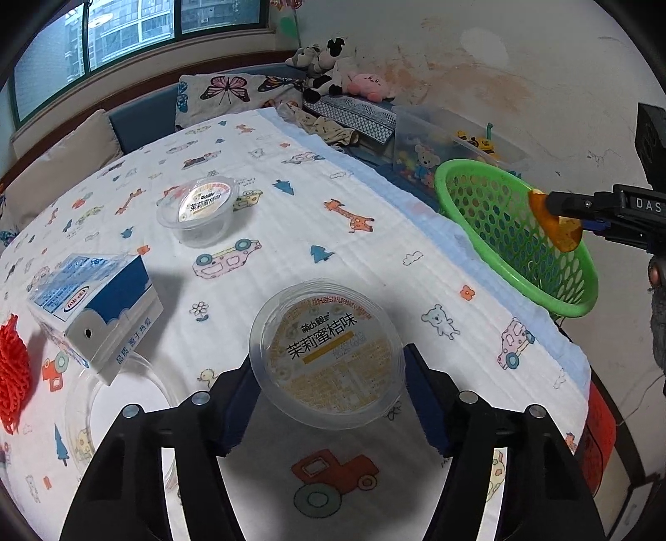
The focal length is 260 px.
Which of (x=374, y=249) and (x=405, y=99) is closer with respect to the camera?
(x=374, y=249)

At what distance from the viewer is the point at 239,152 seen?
0.29 meters

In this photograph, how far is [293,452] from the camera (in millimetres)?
106

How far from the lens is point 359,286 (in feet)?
0.56

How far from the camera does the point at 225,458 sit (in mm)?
99

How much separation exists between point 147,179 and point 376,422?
35.9 centimetres

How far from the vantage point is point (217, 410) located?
0.223 ft

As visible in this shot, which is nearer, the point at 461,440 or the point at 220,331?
the point at 461,440

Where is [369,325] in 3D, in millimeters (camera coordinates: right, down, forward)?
(17, 19, 113)

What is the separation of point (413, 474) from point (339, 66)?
134.3cm

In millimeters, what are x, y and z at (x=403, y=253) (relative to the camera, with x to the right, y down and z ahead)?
(55, -23, 191)

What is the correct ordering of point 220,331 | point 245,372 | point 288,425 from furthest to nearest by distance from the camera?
1. point 220,331
2. point 288,425
3. point 245,372

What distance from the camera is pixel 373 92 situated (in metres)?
0.88

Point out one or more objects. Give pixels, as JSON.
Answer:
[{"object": "blue-and-white milk carton", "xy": [96, 308]}, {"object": "sealed clear jelly cup", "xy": [328, 354]}, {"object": "empty clear plastic lid", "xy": [121, 399]}, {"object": "red foam fruit net", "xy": [13, 374]}]

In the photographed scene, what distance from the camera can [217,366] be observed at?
12.9 centimetres

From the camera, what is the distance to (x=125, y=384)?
111 mm

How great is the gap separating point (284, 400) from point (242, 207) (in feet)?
0.58

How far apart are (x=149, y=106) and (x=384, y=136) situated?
3.247 feet
